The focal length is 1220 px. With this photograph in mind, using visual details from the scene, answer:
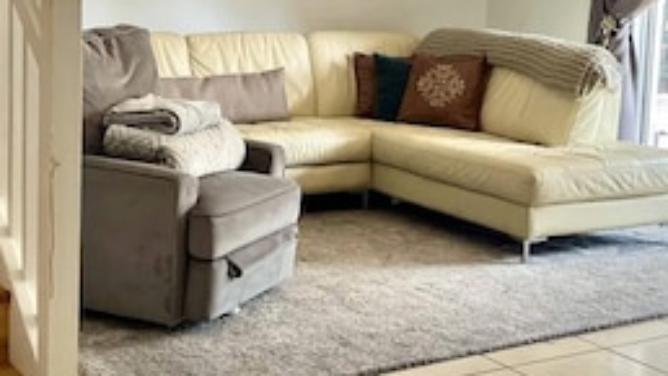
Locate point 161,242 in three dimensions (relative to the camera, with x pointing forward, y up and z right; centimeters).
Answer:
(405, -18, -57)

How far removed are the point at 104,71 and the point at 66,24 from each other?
2064 mm

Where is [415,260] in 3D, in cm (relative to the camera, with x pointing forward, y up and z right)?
(520, -30, 34)

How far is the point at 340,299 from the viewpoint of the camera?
459cm

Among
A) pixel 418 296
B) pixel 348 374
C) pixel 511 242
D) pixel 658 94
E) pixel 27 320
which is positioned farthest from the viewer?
pixel 658 94

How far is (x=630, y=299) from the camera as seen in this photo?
4741 millimetres

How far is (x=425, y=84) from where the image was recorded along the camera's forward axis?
6.29m

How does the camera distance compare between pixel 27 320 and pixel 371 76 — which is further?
pixel 371 76

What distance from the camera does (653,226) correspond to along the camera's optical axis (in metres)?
5.82

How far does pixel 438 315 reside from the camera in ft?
14.6

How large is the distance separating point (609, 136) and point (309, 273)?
1803mm

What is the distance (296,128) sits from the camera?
598 centimetres

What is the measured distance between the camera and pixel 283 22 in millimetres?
6721

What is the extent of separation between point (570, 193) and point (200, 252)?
1.90 meters

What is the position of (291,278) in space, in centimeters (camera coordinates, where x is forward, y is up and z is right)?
(478, -35, -17)

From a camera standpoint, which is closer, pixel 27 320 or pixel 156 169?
pixel 27 320

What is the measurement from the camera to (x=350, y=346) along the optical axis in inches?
160

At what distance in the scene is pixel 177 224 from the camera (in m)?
4.03

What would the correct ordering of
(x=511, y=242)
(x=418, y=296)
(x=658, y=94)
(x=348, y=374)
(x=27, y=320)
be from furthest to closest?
(x=658, y=94), (x=511, y=242), (x=418, y=296), (x=348, y=374), (x=27, y=320)

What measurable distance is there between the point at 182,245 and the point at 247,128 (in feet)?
6.37

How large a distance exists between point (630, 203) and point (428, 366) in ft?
6.26

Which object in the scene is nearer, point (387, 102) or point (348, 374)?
point (348, 374)

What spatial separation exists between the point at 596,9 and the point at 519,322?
8.72 ft
